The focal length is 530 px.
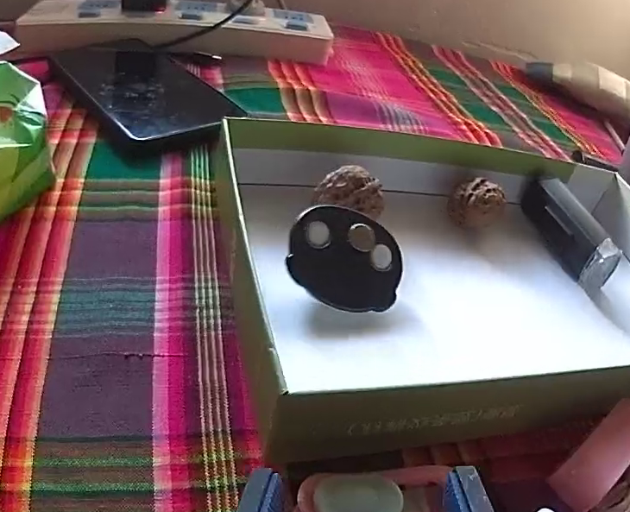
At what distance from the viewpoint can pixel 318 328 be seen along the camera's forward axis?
7.47 inches

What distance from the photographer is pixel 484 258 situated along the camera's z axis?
0.809ft

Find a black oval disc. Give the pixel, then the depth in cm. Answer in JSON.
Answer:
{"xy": [346, 257], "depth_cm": 19.2}

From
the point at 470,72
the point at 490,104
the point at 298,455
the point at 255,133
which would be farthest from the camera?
the point at 470,72

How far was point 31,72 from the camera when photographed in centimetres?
32.5

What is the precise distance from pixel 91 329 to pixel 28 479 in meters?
0.058

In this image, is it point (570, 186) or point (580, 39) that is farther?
point (580, 39)

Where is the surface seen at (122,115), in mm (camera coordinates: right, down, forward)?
(-104, -79, 270)

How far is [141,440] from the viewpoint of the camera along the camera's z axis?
5.68 inches

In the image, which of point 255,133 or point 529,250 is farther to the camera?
point 529,250

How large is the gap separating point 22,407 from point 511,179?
0.852 feet

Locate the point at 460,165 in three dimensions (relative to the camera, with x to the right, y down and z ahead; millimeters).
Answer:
(75, -49, 271)

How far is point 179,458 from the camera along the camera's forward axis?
0.143 metres

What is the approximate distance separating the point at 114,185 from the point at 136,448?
0.446 ft

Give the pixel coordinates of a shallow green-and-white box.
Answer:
[277,357]

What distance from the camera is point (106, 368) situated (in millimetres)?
161

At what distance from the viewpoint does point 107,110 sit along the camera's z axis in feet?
0.887

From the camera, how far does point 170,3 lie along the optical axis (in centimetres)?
40.7
